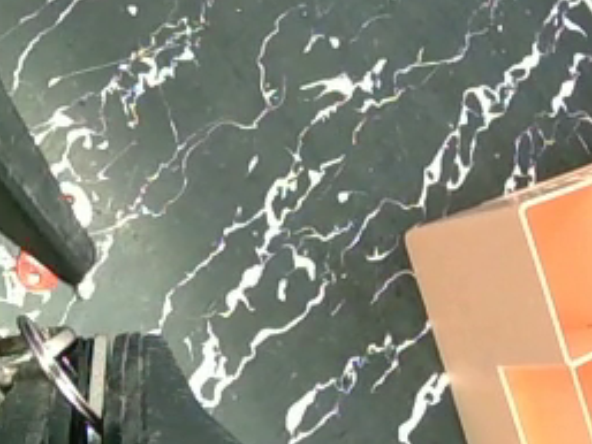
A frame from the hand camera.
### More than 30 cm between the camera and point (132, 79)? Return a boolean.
True

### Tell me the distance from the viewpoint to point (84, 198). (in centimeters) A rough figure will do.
43 cm, roughly.

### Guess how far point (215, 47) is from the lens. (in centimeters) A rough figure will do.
The depth is 49 cm.

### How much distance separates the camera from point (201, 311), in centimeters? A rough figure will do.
Roughly 46 cm from the viewpoint.

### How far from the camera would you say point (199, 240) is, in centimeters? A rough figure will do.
46 cm, roughly.

